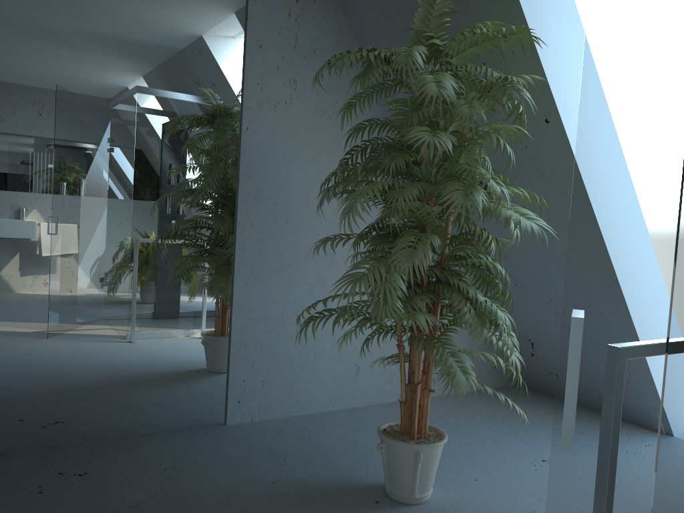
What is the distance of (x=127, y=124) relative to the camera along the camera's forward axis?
2.72 metres

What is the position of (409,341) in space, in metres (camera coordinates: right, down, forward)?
(0.25, 0.32, 2.23)

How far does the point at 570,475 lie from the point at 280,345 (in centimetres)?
260

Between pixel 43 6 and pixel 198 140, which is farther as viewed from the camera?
pixel 198 140

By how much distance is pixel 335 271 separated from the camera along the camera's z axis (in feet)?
11.1

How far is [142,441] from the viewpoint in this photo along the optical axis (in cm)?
281

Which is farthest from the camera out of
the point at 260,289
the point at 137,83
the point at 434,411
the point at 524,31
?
the point at 434,411

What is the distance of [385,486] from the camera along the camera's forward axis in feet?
7.85

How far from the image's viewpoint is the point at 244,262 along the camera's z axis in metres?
3.08

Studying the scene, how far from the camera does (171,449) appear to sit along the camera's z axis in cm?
273

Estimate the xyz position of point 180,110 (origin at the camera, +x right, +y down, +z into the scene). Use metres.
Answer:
(-0.78, -0.70, 2.85)

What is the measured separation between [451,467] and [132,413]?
153 centimetres

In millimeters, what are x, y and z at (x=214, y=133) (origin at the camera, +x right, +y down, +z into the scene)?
(-634, -614, 2951)

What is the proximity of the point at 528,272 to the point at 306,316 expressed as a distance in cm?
131

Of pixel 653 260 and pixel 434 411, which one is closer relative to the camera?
pixel 653 260

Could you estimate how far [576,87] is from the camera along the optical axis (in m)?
2.66

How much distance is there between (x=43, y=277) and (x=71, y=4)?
119 centimetres

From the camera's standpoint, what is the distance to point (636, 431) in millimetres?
674

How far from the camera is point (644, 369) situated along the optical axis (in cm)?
67

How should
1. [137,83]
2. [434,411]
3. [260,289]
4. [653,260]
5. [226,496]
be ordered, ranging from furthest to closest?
[434,411]
[260,289]
[137,83]
[226,496]
[653,260]

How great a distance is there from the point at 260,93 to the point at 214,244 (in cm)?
82

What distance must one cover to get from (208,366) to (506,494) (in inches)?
60.7

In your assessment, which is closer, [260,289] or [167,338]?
[167,338]
